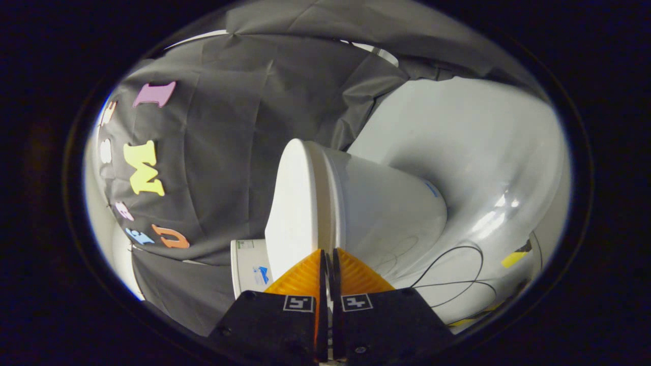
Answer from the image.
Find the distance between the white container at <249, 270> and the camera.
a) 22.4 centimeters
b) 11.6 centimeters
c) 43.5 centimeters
c)
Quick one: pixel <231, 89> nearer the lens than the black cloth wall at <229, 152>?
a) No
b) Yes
b)
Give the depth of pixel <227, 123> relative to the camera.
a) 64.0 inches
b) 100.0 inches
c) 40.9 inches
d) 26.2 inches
d)
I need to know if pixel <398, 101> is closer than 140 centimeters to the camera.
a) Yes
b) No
a)
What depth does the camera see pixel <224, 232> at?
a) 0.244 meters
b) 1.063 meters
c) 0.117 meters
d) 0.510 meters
b)
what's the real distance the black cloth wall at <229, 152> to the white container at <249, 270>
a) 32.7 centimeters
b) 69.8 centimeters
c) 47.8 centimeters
b)
